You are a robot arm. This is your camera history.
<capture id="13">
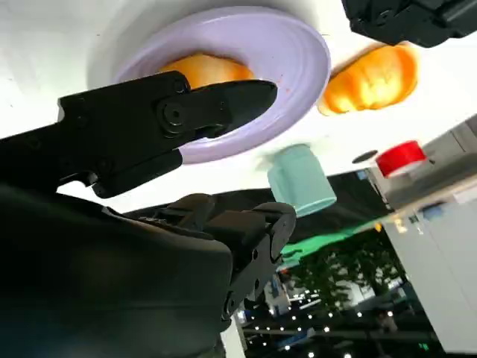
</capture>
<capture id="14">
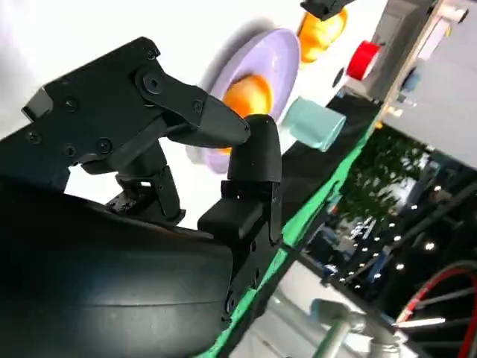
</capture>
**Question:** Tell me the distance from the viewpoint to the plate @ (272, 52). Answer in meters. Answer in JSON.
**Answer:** {"result_m": 0.362}

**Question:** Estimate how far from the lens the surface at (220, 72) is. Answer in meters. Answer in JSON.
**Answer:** {"result_m": 0.303}

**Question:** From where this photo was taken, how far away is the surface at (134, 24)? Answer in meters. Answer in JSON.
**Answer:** {"result_m": 0.193}

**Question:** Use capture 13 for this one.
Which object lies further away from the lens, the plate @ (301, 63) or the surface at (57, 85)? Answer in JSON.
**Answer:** {"result": "plate @ (301, 63)"}

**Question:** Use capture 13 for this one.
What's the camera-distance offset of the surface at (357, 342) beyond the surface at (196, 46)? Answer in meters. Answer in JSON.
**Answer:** {"result_m": 4.689}

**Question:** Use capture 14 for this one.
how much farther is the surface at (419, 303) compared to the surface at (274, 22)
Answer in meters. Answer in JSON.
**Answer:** {"result_m": 5.137}

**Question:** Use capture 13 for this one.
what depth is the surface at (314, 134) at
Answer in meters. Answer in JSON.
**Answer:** {"result_m": 0.432}

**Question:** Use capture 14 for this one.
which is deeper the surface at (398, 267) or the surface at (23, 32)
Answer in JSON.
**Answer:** {"result": "surface at (398, 267)"}

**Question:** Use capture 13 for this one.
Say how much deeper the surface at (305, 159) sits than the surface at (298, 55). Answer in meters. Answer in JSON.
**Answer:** {"result_m": 0.198}

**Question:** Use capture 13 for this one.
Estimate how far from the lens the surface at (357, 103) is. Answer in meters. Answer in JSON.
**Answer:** {"result_m": 0.297}

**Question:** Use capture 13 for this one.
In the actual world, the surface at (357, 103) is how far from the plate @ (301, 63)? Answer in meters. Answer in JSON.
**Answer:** {"result_m": 0.082}

